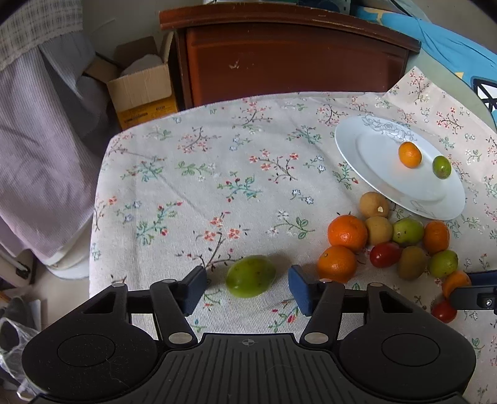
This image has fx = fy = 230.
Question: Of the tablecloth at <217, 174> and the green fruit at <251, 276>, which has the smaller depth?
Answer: green fruit

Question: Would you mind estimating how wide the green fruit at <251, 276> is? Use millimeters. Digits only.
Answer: 36

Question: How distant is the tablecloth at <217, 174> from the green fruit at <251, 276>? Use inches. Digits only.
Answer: 5.0

